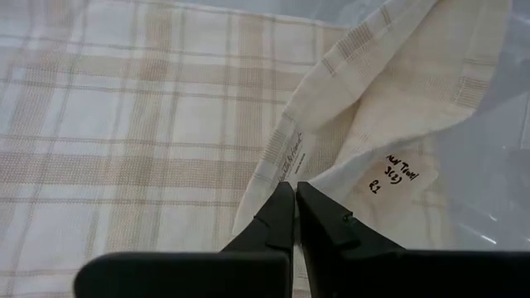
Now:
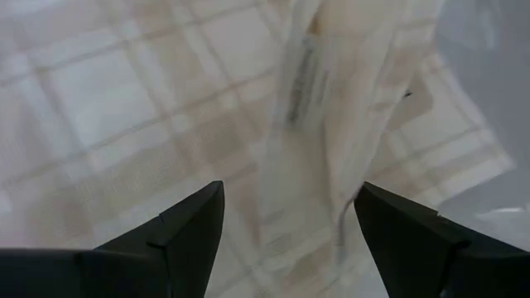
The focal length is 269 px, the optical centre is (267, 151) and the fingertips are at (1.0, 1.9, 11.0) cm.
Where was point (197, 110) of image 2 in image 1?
[243, 153]
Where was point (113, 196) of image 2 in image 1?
[168, 176]
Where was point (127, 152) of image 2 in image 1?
[190, 156]
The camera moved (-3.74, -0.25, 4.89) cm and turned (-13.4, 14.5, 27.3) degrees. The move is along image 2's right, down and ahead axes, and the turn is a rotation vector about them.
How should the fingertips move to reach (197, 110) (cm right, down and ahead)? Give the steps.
In image 1: (243, 153)
Lens distortion: small
Without the rotation = (243, 153) rotated by (13.4, -14.5, -27.3) degrees = (161, 118)
Shift in x = 161 - 197 = -36 px
Pixels from centre = 161 - 267 = -106 px
Depth = (focal length * move right - pixels from centre * move ahead) / shift = (269 * (-3.74) - (-106) * 4.89) / (-36) = (-1006.06 - (-518.34)) / (-36) = -487.72 / (-36) = 13.5 cm
Right of the camera = (x - centre x) * depth / focal length = (197 - 267) * 13.5 / 269 = -3.5 cm
Down from the camera = (y - centre y) * depth / focal length = (110 - 151) * 13.5 / 269 = -2.1 cm
Offset = (right, down, depth) - fingertips = (-3.5, -2.1, 13.5) - (1.0, 1.9, 11.0) = (-4.5, -4.0, 2.5) cm
Between the fingers? no
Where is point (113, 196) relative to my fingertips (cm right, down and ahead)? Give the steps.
In image 1: (168, 176)
Lens distortion: small
Without the rotation = (168, 176) rotated by (13.4, -14.5, -27.3) degrees = (97, 179)
Shift in y = 179 - 196 = -17 px
Pixels from centre = 179 - 151 = 28 px
Depth = (focal length * move down - pixels from centre * move ahead) / shift = (269 * (-0.25) - 28 * 4.89) / (-17) = (-67.25 - 136.92) / (-17) = -204.17 / (-17) = 12.0 cm
Right of the camera = (x - centre x) * depth / focal length = (113 - 267) * 12.0 / 269 = -6.9 cm
Down from the camera = (y - centre y) * depth / focal length = (196 - 151) * 12.0 / 269 = 2.0 cm
Offset = (right, down, depth) - fingertips = (-6.9, 2.0, 12.0) - (1.0, 1.9, 11.0) = (-7.9, 0.1, 1.0) cm
Between the fingers? no
